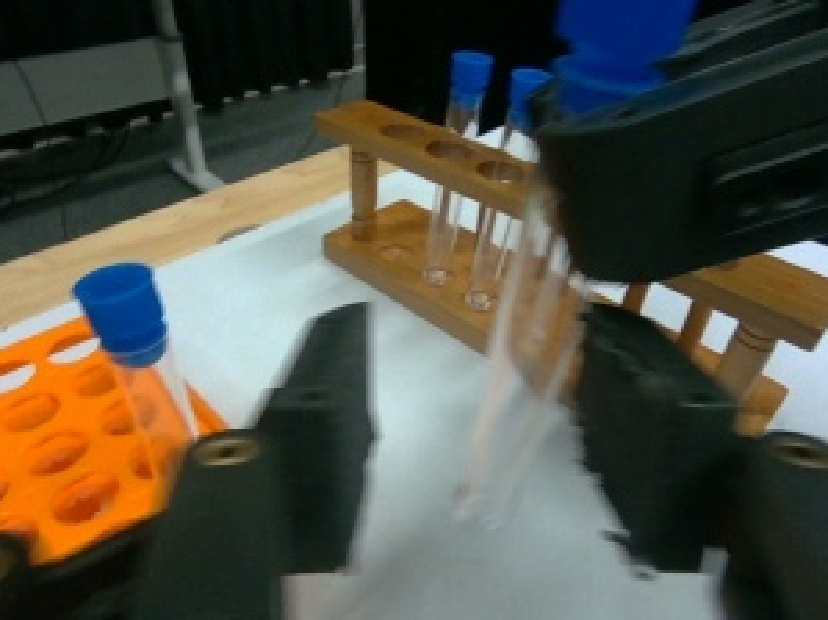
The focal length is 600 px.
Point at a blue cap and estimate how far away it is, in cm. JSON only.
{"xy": [117, 294], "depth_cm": 12.5}
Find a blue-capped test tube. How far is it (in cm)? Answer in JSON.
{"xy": [472, 62], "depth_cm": 24.6}
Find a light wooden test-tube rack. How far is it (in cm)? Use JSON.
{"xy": [782, 300], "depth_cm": 19.3}
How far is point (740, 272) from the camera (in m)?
0.204
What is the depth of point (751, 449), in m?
0.068
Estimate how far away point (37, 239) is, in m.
1.494
